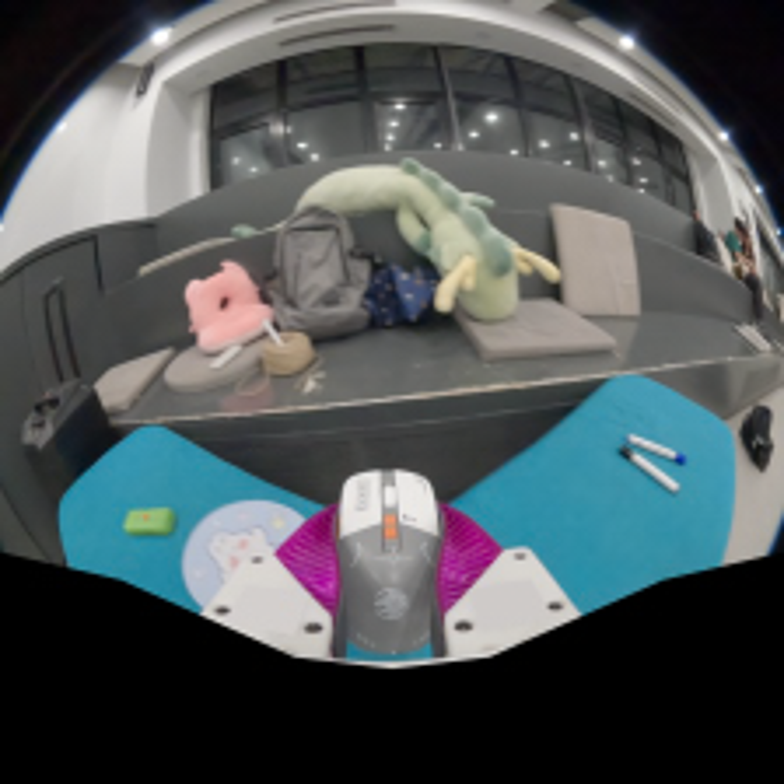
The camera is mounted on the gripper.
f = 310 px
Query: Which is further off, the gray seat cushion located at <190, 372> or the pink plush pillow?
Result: pink plush pillow
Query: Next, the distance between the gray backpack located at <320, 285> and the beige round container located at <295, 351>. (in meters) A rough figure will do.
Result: 0.25
